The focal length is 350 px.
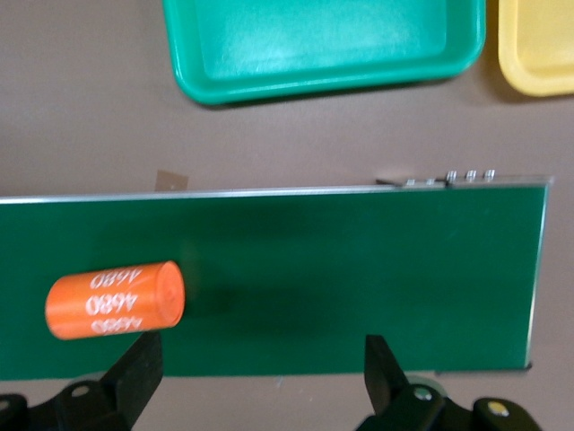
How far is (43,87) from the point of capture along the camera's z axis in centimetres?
30.8

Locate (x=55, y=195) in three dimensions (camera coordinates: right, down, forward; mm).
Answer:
(-222, -21, 327)

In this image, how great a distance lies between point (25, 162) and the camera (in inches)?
12.64

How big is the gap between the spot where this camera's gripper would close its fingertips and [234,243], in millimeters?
108

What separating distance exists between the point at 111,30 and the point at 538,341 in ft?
1.645

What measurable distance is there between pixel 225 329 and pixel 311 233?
4.04 inches

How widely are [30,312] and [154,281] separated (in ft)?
0.407

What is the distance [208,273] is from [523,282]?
0.243 m

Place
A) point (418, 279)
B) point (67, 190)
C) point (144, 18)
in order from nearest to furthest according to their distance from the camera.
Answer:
point (418, 279) < point (144, 18) < point (67, 190)

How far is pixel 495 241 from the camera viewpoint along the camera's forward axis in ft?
0.850

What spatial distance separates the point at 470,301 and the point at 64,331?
296mm

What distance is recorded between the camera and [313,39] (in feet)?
0.975

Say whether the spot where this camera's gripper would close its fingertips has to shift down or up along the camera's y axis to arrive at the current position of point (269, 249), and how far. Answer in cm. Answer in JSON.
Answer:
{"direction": "up", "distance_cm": 3.6}

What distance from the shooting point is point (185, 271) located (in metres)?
0.263

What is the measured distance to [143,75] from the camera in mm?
305

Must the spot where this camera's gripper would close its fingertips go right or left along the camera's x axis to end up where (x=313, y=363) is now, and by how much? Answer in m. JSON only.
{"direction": "right", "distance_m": 0.030}

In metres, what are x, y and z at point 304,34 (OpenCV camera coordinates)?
(0.013, -0.157, 0.296)

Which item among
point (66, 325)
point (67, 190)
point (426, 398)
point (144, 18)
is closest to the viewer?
point (426, 398)

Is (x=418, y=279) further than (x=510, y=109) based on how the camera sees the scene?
No

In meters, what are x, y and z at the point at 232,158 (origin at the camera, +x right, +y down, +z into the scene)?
(-0.052, -0.054, 0.318)

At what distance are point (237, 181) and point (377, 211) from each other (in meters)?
0.135

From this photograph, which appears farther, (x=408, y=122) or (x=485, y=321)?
(x=408, y=122)

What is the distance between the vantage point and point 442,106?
307 millimetres

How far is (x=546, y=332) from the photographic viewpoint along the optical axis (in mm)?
347

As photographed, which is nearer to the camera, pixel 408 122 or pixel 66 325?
pixel 66 325

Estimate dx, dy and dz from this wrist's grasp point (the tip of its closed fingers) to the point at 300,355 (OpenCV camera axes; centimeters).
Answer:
(1.9, 5.0, 11.1)

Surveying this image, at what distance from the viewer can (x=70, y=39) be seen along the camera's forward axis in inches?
11.83
